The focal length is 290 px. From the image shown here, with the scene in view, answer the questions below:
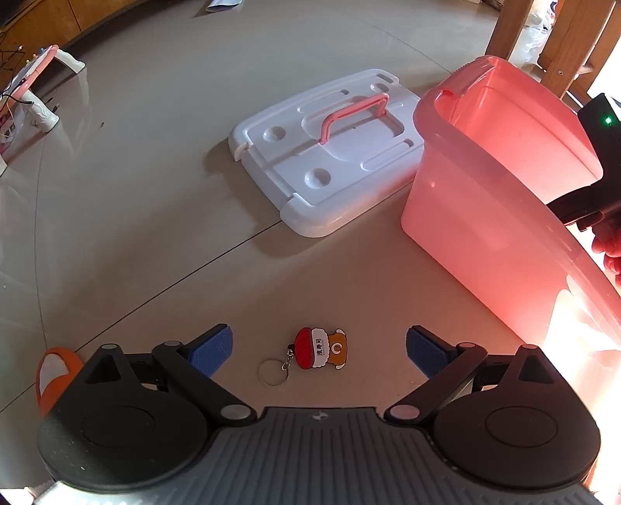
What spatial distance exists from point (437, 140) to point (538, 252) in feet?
0.328

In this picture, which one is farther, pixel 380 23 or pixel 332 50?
pixel 380 23

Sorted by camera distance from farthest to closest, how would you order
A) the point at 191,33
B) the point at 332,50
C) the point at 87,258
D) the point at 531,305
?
the point at 191,33 → the point at 332,50 → the point at 87,258 → the point at 531,305

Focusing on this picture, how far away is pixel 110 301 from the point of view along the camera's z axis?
0.864 feet

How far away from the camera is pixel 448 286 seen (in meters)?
0.274

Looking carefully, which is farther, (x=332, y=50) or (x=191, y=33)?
(x=191, y=33)

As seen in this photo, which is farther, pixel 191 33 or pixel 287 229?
pixel 191 33

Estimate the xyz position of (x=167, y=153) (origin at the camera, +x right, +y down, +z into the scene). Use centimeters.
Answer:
(-20.7, -14.4, 33.8)

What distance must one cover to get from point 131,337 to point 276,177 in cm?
23.4

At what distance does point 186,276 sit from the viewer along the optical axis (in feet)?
0.909

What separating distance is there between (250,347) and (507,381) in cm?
22.6

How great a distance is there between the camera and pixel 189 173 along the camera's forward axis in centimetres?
32.5

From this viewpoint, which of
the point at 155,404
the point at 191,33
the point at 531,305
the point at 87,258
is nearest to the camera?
the point at 155,404

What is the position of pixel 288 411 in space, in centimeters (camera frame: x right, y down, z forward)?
(-0.7, 3.6, 6.1)

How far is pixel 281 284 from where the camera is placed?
0.900 feet

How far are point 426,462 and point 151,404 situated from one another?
0.064m

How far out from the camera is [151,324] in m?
0.256

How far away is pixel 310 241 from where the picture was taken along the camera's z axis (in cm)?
29.1

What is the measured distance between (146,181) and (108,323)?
18.6 centimetres

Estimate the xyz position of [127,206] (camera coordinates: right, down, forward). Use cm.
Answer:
(-24.6, -6.7, 30.8)

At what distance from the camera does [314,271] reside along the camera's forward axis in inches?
11.00

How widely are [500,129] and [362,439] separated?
338 mm

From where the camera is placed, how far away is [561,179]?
0.762ft
